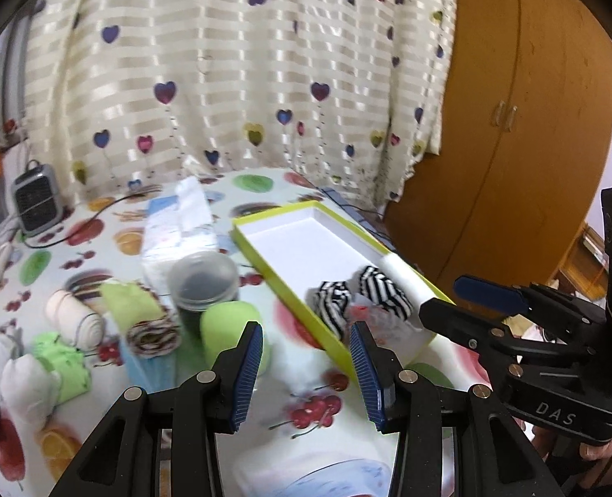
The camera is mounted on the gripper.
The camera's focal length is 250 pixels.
Estimate how far from the lens the surface at (x=326, y=351) is.

It's roughly 23.4 centimeters from the lens.

How much distance separates the camera from the surface at (x=494, y=257)?

Approximately 75.2 centimeters.

Give the pixel coordinates of a tissue pack. (Use "N/A" if it's out of view.)

(x=180, y=234)

